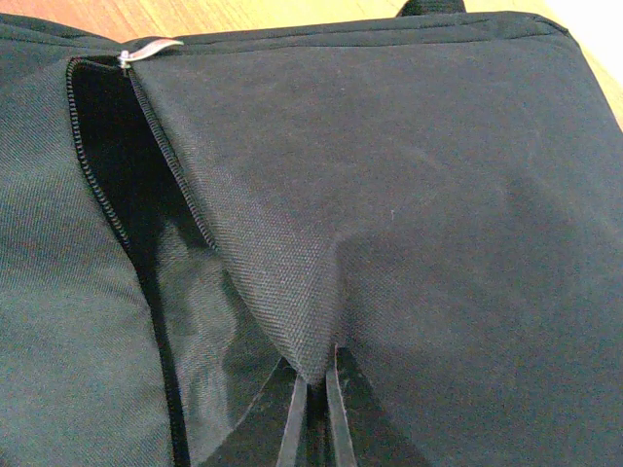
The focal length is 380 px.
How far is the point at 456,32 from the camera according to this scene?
0.764ft

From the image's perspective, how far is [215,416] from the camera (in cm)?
13.8

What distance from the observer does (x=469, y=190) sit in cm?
19.6

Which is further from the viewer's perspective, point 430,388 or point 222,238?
point 430,388

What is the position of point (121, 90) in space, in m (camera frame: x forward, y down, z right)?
(0.160, -0.060, -0.081)

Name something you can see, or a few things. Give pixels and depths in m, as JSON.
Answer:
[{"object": "unzipped black zip", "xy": [97, 165], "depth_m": 0.163}]

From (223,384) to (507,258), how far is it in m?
0.150

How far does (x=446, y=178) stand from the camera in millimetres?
193

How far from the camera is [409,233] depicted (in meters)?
0.174

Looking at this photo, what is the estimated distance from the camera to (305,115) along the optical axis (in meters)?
0.174

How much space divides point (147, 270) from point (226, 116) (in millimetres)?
72

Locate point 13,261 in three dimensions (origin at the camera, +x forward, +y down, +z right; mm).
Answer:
(126, 10, -100)

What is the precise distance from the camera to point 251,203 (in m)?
0.111

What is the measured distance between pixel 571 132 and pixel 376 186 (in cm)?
14.9

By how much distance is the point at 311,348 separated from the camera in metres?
0.084

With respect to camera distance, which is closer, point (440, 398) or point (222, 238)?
point (222, 238)

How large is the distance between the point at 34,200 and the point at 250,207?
2.93 inches

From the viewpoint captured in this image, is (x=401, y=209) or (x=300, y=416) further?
(x=401, y=209)
